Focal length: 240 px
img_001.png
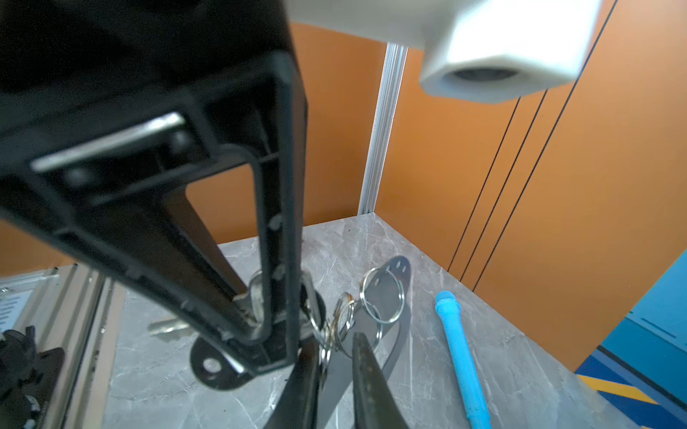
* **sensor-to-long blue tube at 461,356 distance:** 41.3 centimetres.
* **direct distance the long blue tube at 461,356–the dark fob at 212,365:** 46.2 centimetres.
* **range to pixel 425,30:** 6.6 centimetres.
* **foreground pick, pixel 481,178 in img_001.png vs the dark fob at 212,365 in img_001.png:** The dark fob at 212,365 in img_001.png.
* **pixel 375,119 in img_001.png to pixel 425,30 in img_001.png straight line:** 72.3 centimetres.
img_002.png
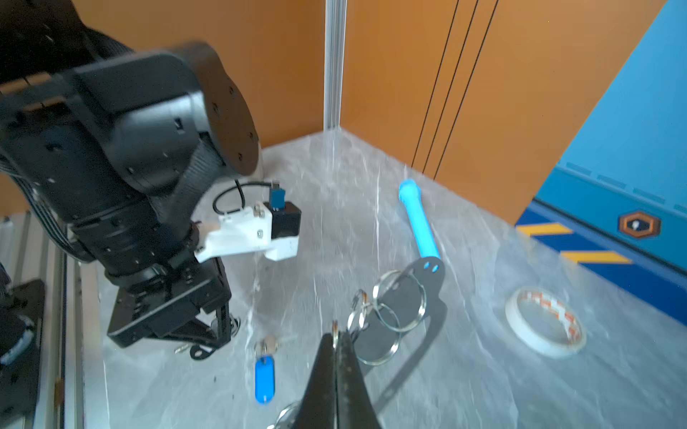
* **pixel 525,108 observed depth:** 44.6 centimetres.
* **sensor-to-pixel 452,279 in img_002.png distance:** 42.3 centimetres.
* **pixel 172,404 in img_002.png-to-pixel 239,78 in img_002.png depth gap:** 33.7 centimetres.
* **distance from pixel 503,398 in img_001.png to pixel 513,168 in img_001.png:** 38.9 centimetres.
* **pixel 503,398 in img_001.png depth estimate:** 39.5 centimetres.
